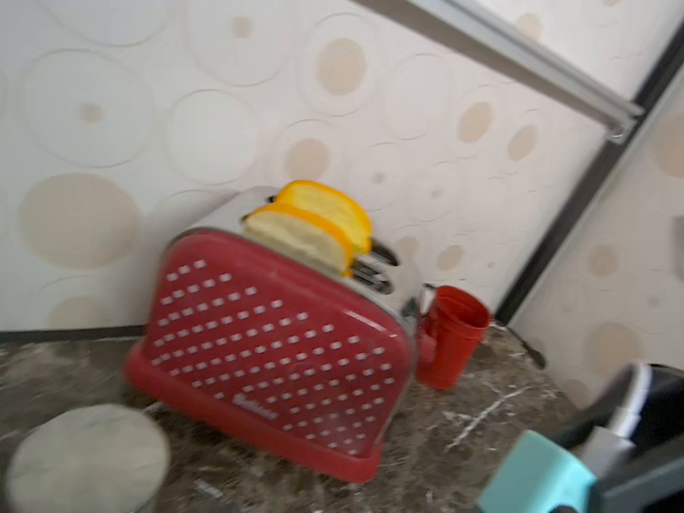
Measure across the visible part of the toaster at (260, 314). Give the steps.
Physical span ≈ 23.8 cm
Edges: (158, 274), (411, 375)
Span in the image = √((411 − 158)² + (375 − 274)²) = 272 px
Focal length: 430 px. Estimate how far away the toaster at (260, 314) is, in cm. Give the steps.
Depth = focal length × physical span ÷ span in the image = 430 × 23.8 ÷ 272 = 37.6 cm
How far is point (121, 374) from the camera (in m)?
0.44
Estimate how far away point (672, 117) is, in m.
0.71
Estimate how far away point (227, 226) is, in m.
0.37
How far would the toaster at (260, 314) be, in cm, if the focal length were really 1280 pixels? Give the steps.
Depth = focal length × physical span ÷ span in the image = 1280 × 23.8 ÷ 272 = 112.0 cm
